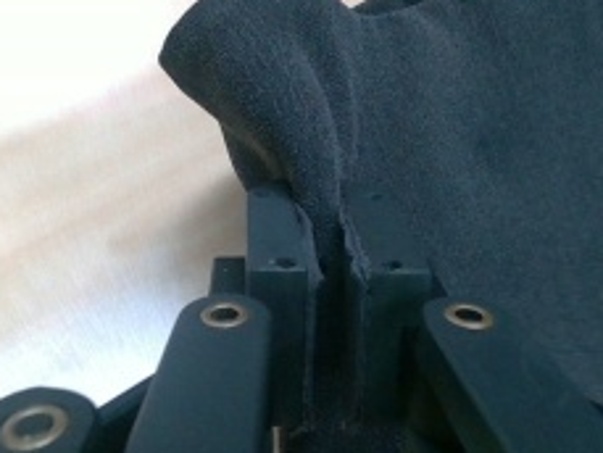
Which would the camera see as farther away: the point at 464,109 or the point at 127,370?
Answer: The point at 464,109
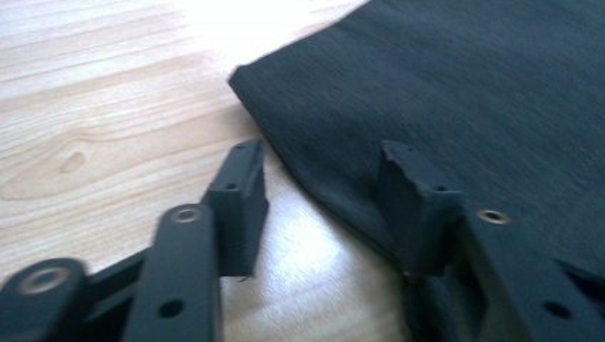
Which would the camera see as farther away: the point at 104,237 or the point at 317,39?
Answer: The point at 317,39
